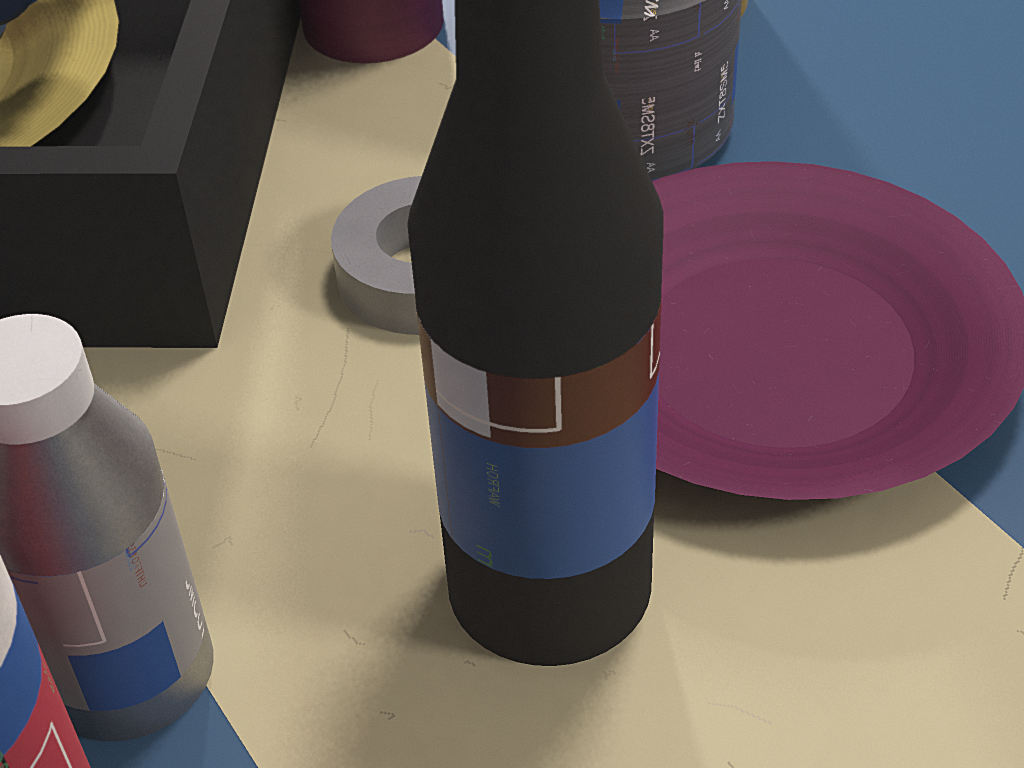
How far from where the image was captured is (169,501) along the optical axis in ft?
1.373

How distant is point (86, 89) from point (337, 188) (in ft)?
0.364

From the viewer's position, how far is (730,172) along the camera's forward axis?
57.9 centimetres

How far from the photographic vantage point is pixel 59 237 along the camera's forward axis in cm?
52.2

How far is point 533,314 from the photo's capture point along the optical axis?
362 millimetres

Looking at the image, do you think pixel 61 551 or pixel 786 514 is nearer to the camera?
pixel 61 551

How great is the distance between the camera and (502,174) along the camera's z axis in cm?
34.7

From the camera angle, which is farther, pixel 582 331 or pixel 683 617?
pixel 683 617

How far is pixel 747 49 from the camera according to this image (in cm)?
66.6

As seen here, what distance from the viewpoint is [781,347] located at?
53.8 cm

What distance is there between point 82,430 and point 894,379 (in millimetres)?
266

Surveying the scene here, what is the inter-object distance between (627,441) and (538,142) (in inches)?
3.62

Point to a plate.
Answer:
[825, 332]

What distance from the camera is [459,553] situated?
0.441 metres

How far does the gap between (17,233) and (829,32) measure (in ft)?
1.118

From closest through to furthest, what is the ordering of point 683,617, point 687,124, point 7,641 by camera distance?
point 7,641 → point 683,617 → point 687,124

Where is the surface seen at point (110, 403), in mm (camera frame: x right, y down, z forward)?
(-98, 5, 395)

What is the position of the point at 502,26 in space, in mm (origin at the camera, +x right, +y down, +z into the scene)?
(-2, -72, 327)
